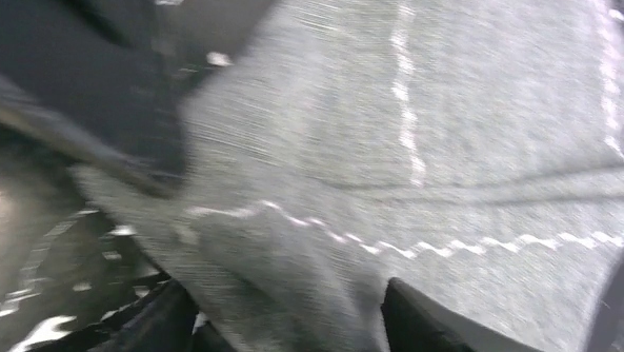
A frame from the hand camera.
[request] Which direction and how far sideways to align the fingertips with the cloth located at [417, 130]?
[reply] 2.3 in to the right
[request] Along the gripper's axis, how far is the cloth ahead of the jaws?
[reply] 3.0 in
